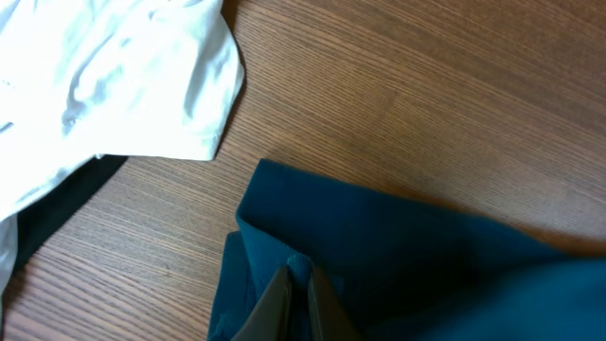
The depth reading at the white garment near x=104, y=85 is 183 mm.
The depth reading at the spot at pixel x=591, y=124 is 235 mm.
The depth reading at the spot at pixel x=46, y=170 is 199 mm.
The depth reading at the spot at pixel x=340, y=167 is 232 mm.
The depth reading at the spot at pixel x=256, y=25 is 212 mm.
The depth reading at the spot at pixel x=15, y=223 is 216 mm.
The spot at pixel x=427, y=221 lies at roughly 236 mm from the camera.
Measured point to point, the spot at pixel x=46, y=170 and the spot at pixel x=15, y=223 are 54 mm apart.
